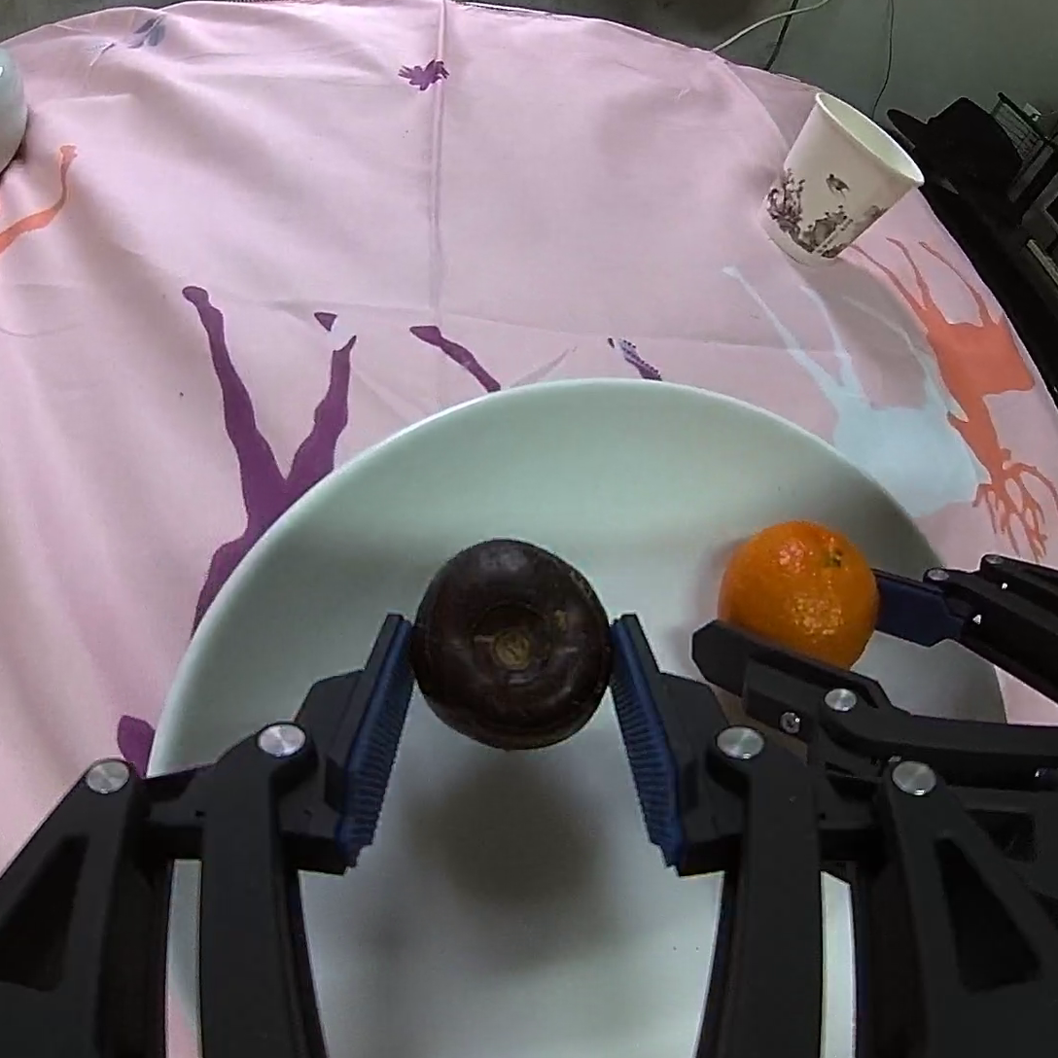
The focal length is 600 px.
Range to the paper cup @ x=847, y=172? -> 23.4 cm
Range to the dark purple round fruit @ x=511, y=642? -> 11.0 cm
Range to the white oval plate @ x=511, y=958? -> 11.5 cm
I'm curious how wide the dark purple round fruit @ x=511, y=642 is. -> 3.9 cm
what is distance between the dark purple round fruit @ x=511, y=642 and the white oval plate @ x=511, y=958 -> 9.1 cm
